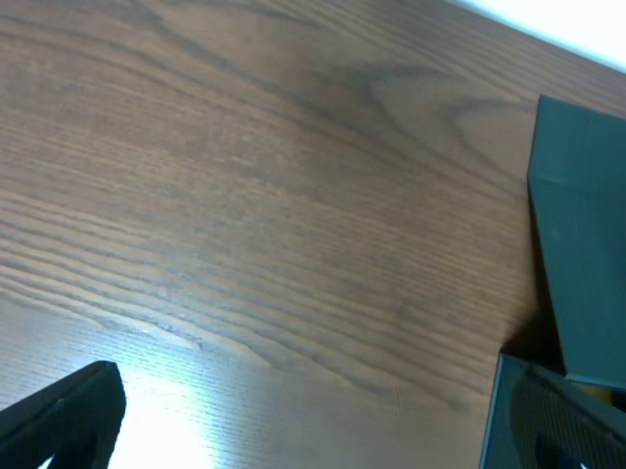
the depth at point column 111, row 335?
It's 12.9 inches away.
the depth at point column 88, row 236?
It's 12.9 inches away.
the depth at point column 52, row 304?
It's 12.6 inches away.
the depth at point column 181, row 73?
It's 13.5 inches away.
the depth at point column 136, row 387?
It's 12.9 inches away.
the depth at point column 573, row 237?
It's 14.2 inches away.
